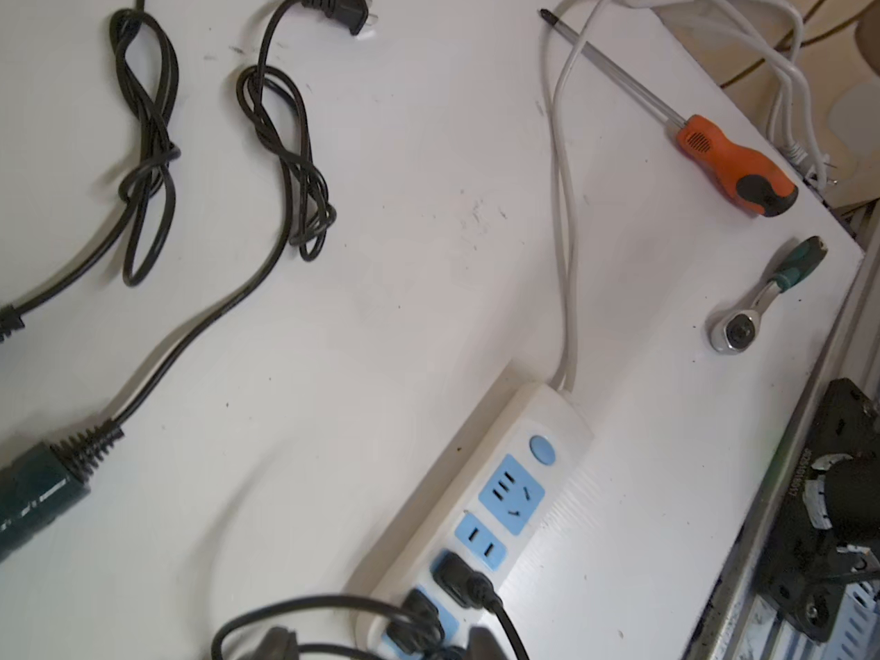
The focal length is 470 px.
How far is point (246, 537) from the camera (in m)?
0.262
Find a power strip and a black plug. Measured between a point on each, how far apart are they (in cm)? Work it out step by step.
Power strip: pixel (482, 523), depth ≈ 27.0 cm
Black plug: pixel (468, 587), depth ≈ 23.7 cm
Gap across the image ≈ 2.6 cm
Depth gap = 27.0 - 23.7 = 3.3 cm
Total distance = √(gap across the image² + depth gap²) = √(2.6² + 3.3²) = 4.2 cm
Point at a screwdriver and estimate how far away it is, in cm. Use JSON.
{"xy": [755, 185], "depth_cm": 38.4}
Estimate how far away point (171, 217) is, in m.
0.276
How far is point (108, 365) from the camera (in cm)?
25.7
